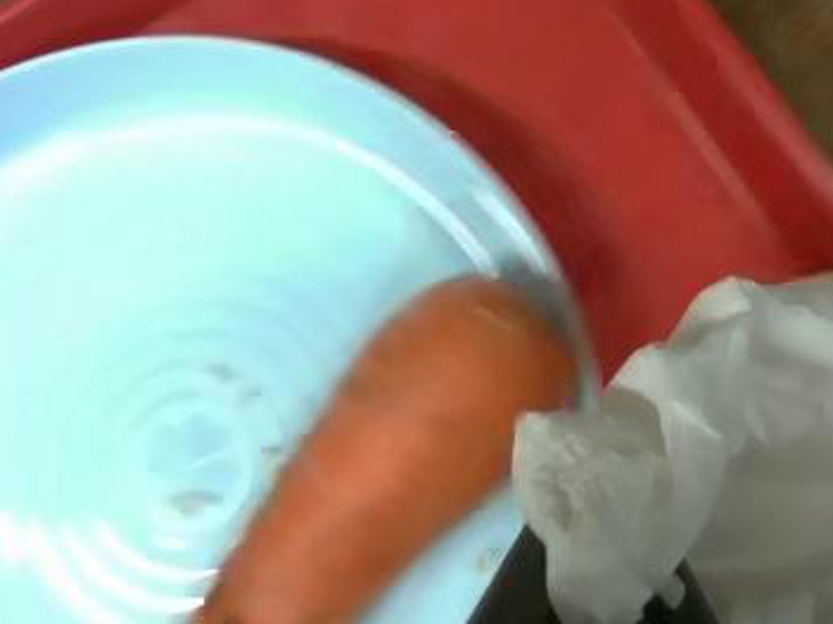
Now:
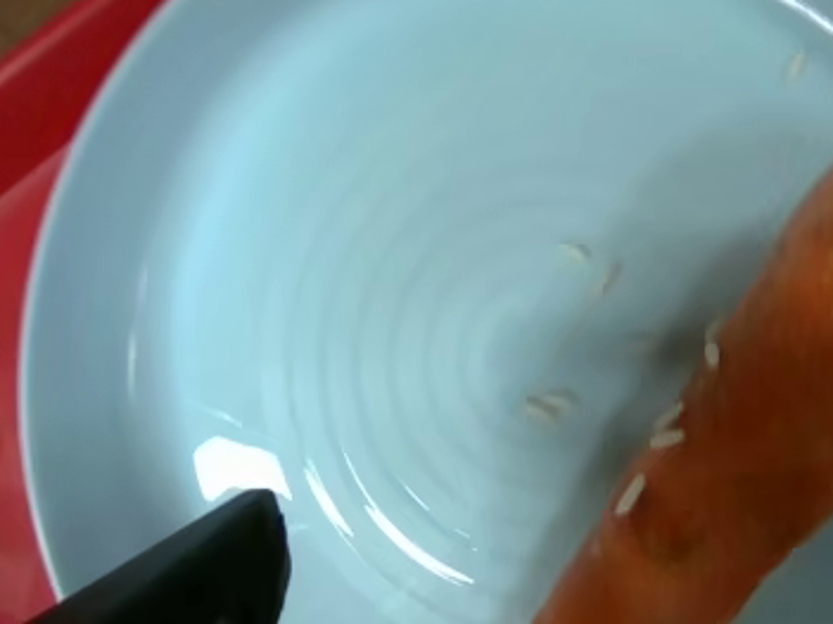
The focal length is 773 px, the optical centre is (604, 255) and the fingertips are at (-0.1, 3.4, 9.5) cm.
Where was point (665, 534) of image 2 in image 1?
[219, 618]
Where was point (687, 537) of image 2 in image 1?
[235, 621]
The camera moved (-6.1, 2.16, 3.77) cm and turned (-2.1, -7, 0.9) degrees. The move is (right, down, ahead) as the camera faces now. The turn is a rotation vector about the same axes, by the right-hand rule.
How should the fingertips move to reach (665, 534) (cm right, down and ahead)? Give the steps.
Same point in image 1: (219, 618)
Lens distortion: small
With the camera's turn undone = (219, 618) rotated by (2.1, 7, -0.9) degrees = (341, 572)
Shift in x = 341 − 665 = -324 px
Pixels from centre = 341 − 604 = -263 px
Depth = (focal length × move right − pixels from centre × move ahead) / shift = (773 × (-6.1) − (-263) × 3.77) / (-324) = (-4715.3 − (-991.51)) / (-324) = -3723.79 / (-324) = 11.5 cm
Right of the camera = (x − centre x) × depth / focal length = (665 − 604) × 11.5 / 773 = 0.9 cm
Down from the camera = (y − centre y) × depth / focal length = (534 − 255) × 11.5 / 773 = 4.2 cm
From the fingertips = (right, down, depth) − fingertips = (0.9, 4.2, 11.5) − (-0.1, 3.4, 9.5) = (1.0, 0.8, 2.0) cm
Would closing now pinch that exact spot? maybe
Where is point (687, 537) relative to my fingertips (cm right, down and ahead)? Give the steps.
Same point in image 1: (235, 621)
Lens distortion: small
With the camera's turn undone = (235, 621) rotated by (2.1, 7, -0.9) degrees = (355, 575)
Shift in x = 355 − 687 = -332 px
Pixels from centre = 355 − 604 = -249 px
Depth = (focal length × move right − pixels from centre × move ahead) / shift = (773 × (-6.1) − (-249) × 3.77) / (-332) = (-4715.3 − (-938.73)) / (-332) = -3776.57 / (-332) = 11.4 cm
Right of the camera = (x − centre x) × depth / focal length = (687 − 604) × 11.4 / 773 = 1.2 cm
Down from the camera = (y − centre y) × depth / focal length = (537 − 255) × 11.4 / 773 = 4.2 cm
From the fingertips = (right, down, depth) − fingertips = (1.2, 4.2, 11.4) − (-0.1, 3.4, 9.5) = (1.3, 0.8, 1.9) cm
Would closing now pinch that exact spot? maybe
